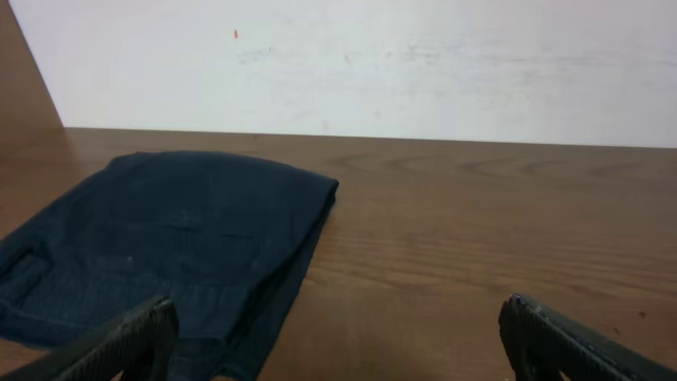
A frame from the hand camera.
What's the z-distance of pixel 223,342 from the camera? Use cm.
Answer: Pixel 223,342 sits about 23.7 cm away.
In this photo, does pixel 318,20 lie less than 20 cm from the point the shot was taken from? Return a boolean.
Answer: false
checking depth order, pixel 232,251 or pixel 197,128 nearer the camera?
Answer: Pixel 232,251, it seems.
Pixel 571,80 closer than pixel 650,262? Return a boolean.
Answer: false
